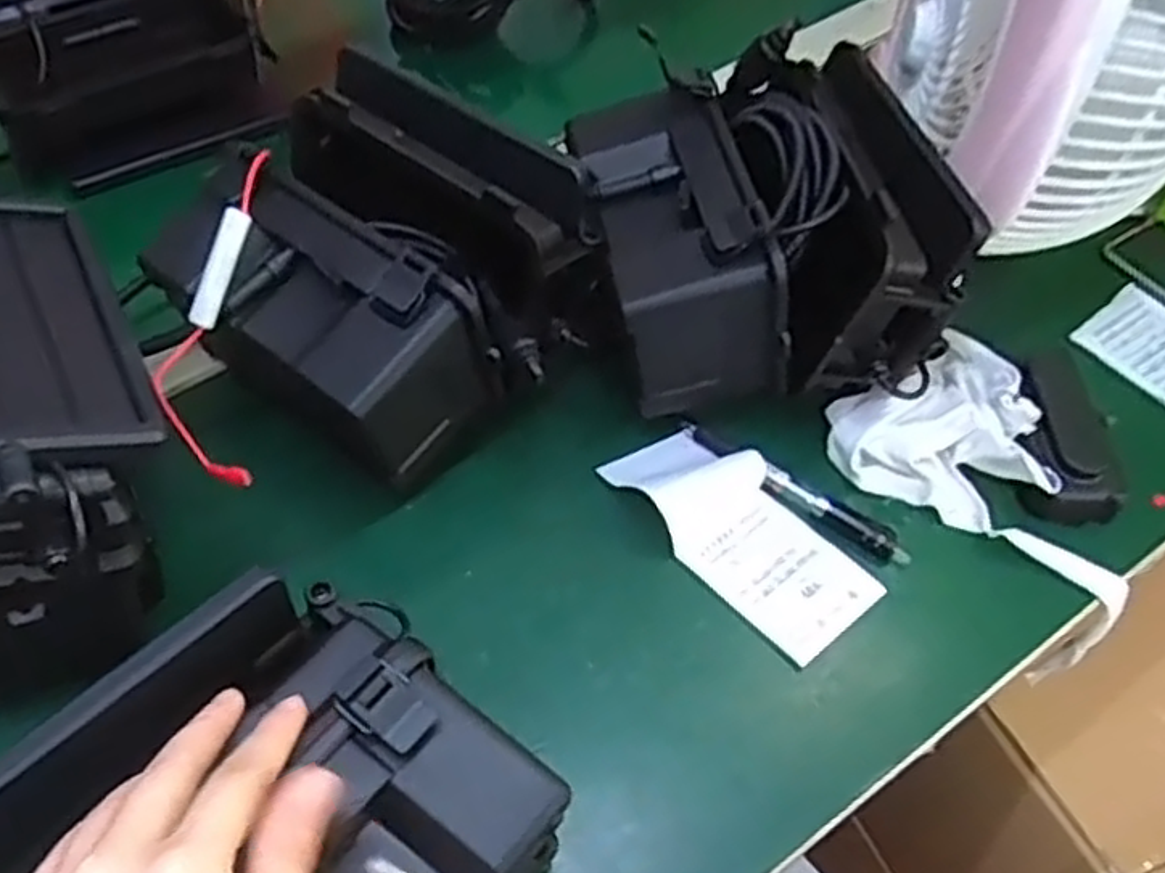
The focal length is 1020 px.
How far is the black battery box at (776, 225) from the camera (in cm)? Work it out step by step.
Edges: (617, 313), (980, 209)
True span ≈ 20.7 cm
Span in pixels = √((980 − 617)² + (313 − 209)²) = 378 px
Depth = focal length × true span ÷ span in pixels = 1020 × 20.7 ÷ 378 = 55.9 cm
